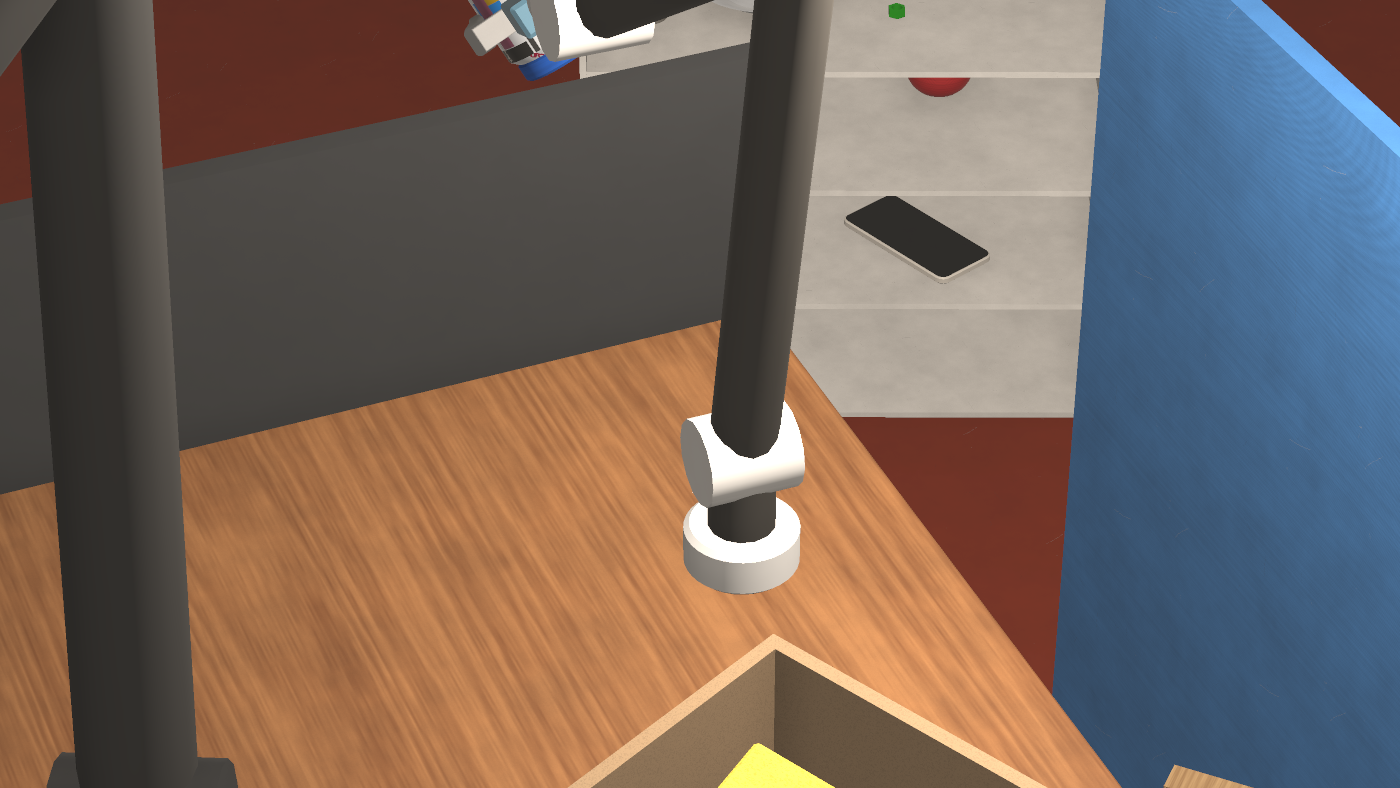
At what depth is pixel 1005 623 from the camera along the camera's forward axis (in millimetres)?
3456

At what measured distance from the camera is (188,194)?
8.008ft

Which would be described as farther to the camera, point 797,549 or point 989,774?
point 797,549

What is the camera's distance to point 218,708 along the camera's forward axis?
7.657ft

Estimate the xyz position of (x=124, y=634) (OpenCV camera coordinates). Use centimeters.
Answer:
(-31.7, 13.3, 194.7)

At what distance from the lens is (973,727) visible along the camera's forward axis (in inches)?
91.26

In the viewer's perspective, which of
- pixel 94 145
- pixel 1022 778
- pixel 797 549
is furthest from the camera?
pixel 797 549

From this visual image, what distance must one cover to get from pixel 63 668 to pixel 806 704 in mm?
520

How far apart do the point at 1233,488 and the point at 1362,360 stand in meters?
0.257

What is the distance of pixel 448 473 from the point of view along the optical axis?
253.9cm

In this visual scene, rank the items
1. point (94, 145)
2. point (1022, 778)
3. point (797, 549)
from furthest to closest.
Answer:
point (797, 549) → point (1022, 778) → point (94, 145)

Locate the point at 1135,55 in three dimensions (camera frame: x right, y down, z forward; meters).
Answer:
(0.329, -0.256, 2.667)

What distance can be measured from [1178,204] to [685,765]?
28.16 inches

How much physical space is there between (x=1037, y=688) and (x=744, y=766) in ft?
1.082

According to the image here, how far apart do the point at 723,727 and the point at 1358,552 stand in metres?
0.572

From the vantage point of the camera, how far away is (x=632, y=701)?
233.9 centimetres

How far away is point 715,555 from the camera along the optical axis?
241.1cm

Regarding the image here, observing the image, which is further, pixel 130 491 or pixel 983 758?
pixel 983 758

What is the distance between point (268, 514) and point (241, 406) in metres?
0.100

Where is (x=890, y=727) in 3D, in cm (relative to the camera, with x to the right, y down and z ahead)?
(11.6, 20.3, 215.4)

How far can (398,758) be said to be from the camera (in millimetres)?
2294

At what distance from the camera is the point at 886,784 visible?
2183mm
